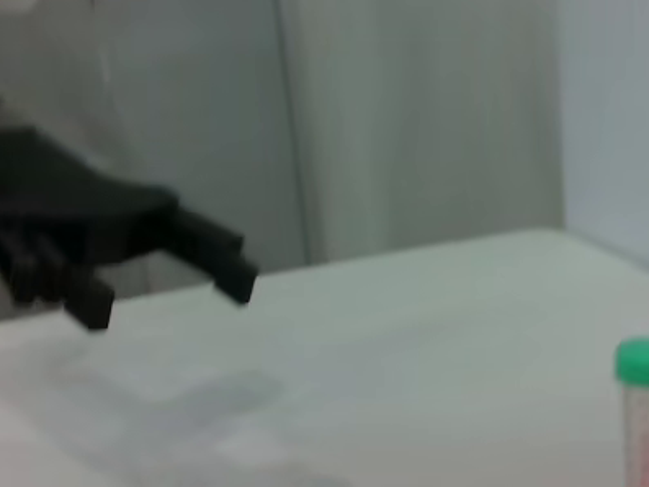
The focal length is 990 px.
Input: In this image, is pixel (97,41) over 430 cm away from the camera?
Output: no
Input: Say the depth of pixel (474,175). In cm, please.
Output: 135.3 cm
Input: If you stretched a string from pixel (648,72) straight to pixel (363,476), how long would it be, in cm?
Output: 42.5 cm
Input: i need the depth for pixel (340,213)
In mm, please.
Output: 1983 mm
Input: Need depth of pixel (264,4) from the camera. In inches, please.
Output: 85.9 in
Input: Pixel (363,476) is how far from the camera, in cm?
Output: 52.0 cm
